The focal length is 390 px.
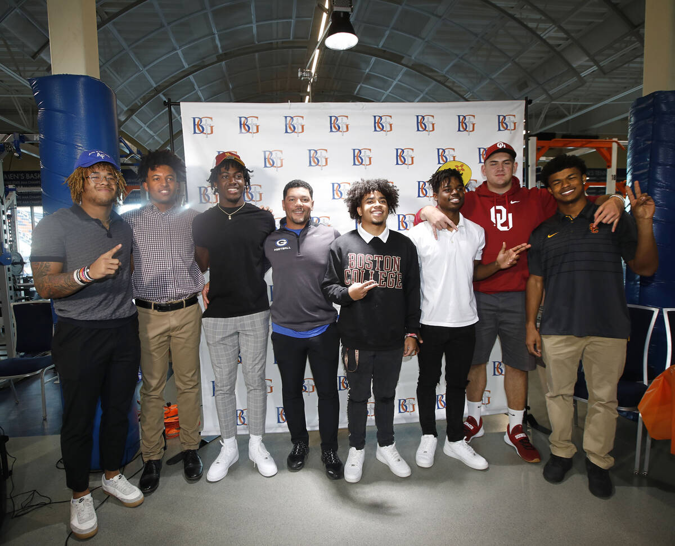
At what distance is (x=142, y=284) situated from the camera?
2285mm

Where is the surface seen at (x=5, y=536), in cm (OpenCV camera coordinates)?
(-167, 133, 195)

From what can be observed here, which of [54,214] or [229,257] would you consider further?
[229,257]

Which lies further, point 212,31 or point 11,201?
point 212,31

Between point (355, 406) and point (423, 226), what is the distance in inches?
47.0

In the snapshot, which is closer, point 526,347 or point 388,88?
point 526,347

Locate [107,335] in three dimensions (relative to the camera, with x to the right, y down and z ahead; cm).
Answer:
(-120, 32, 202)

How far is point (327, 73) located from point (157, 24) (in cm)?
465

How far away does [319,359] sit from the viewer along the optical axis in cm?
235

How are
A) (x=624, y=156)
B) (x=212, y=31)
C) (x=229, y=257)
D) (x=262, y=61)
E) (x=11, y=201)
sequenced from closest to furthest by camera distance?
1. (x=229, y=257)
2. (x=11, y=201)
3. (x=212, y=31)
4. (x=262, y=61)
5. (x=624, y=156)

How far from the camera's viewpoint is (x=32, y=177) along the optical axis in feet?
35.1

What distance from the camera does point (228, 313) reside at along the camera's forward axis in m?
2.35

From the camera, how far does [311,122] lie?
300 cm

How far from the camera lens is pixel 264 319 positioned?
2.44m

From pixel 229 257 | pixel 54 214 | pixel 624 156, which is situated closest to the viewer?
pixel 54 214

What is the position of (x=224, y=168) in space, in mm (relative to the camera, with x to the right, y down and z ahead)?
(-721, -669, 2482)

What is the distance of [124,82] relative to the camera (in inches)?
318

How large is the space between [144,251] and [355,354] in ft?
4.52

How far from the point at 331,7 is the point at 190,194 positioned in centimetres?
336

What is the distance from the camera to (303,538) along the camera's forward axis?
191 cm

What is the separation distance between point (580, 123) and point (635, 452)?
11.7 m

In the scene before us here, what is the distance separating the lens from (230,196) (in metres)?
2.45

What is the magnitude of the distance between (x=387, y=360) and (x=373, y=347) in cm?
14
